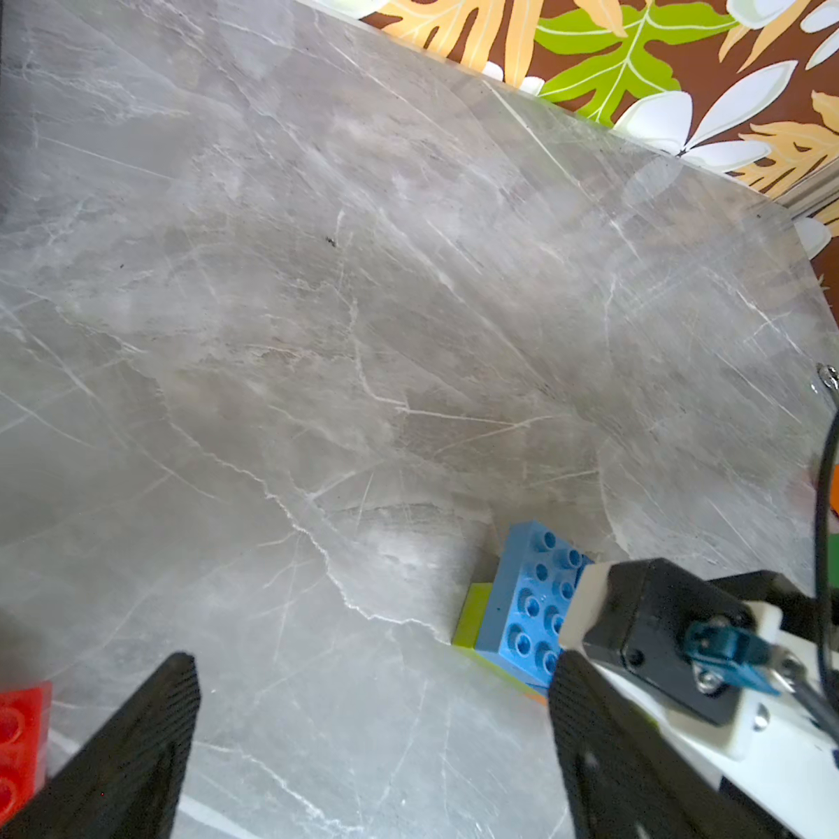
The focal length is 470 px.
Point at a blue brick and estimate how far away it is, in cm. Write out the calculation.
Pixel: (542, 563)
Opposite edges: (508, 672), (553, 533)
Size in pixels = √((553 − 508)² + (672 − 533)²) = 146 px
Actual size ≈ 6.4 cm
Distance = focal length × actual size ÷ size in pixels = 470 × 6.4 ÷ 146 = 20.6 cm
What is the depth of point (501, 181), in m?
0.38
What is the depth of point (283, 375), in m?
0.25
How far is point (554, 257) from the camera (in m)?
0.38
